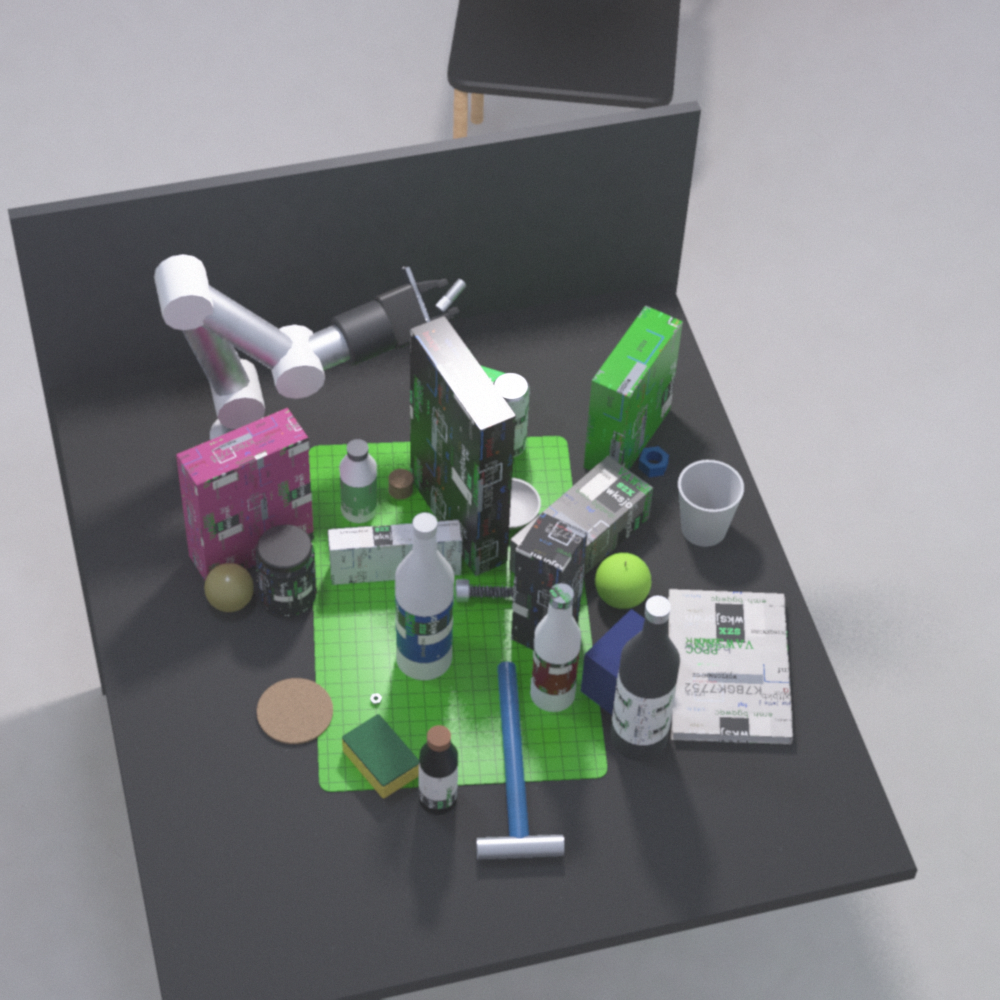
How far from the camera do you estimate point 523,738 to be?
118.35 inches

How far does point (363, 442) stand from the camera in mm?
3133

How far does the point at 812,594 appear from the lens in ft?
13.759

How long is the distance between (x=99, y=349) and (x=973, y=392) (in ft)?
6.373

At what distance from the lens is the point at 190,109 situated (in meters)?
4.948

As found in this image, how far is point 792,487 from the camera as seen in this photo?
434.9cm

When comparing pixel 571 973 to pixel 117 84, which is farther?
pixel 117 84

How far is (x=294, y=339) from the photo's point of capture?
3.071m

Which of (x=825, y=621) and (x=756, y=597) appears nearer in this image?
(x=756, y=597)

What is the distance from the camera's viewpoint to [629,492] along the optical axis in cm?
317.9

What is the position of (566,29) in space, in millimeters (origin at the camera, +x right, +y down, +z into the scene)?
(131, -926, 4452)

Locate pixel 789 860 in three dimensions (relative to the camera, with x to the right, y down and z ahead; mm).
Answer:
(372, 464, 2908)

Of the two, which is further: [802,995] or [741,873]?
[802,995]

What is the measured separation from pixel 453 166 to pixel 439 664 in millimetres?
716

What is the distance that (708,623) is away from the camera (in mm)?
3110

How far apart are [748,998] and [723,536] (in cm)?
90.1

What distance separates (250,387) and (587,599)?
0.559 m
